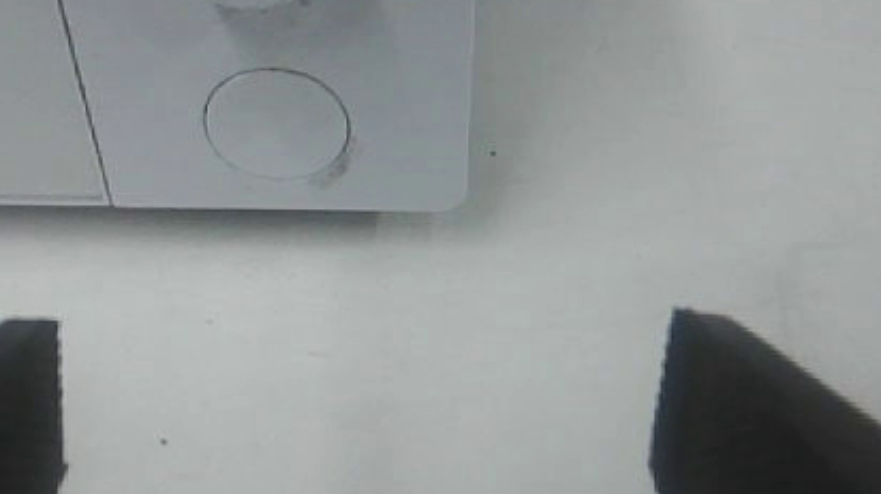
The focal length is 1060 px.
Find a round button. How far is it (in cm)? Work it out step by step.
Location: (276, 120)
Opposite edges: (206, 125), (349, 125)
Size in the image = 349 - 206 = 143 px
Actual size ~ 3.5 cm
Distance = focal length * actual size / size in the image = 1060 * 3.5 / 143 = 25.9 cm
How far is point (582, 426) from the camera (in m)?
0.24
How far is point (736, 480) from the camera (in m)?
0.10
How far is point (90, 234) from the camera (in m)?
0.29
